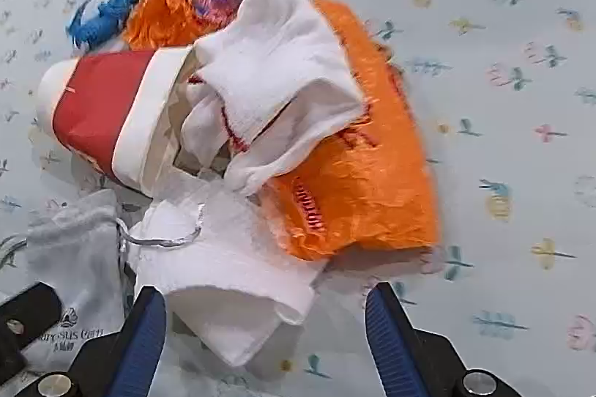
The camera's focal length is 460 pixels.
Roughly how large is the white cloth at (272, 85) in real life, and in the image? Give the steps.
Actual span ≈ 9.1 cm
Opposite edges: (206, 166), (325, 21)
Apparent span = √((325 − 206)² + (166 − 21)²) = 188 px
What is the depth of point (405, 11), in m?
0.251
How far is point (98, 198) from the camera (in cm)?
23.6
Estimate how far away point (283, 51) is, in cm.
19.5
